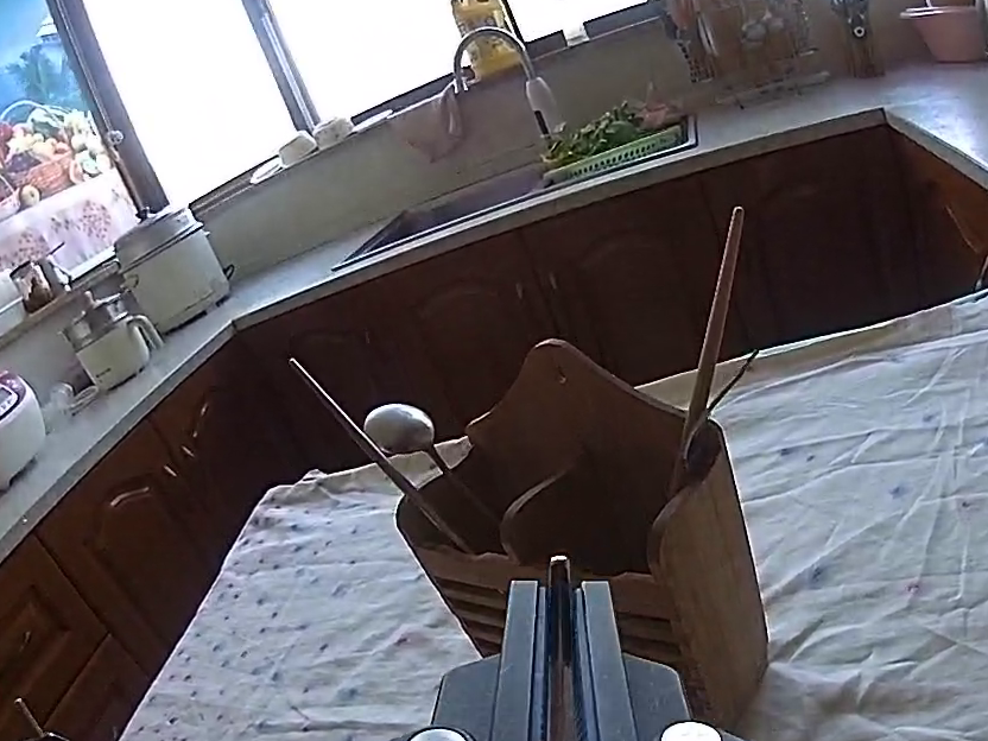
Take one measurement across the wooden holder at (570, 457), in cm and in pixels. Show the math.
Real span ≈ 17.4 cm
Edge pixels: (461, 462), (766, 630)
Span in the image = √((766 − 461)² + (630 − 462)²) = 348 px
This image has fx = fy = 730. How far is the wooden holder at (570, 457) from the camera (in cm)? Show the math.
Depth = focal length × real span / span in the image = 730 × 17.4 / 348 = 36.5 cm
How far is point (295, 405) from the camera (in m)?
1.628
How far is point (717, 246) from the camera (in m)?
1.279
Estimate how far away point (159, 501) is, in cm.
124.9
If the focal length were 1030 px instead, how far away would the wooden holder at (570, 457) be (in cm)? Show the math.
Depth = focal length × real span / span in the image = 1030 × 17.4 / 348 = 51.5 cm
